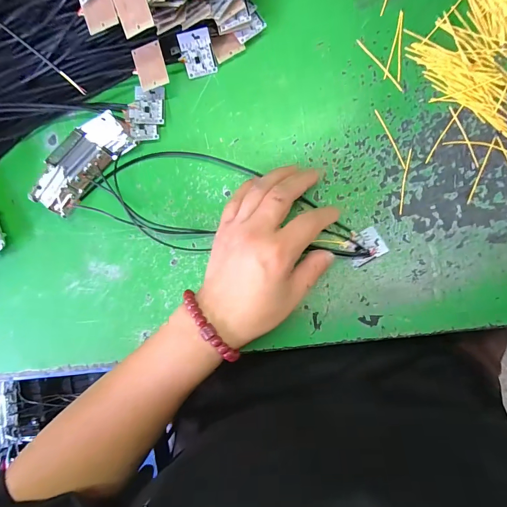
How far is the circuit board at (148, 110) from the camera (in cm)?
28.8
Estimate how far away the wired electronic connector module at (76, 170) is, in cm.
28.9
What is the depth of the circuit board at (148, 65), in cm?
27.2
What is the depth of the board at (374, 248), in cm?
27.9
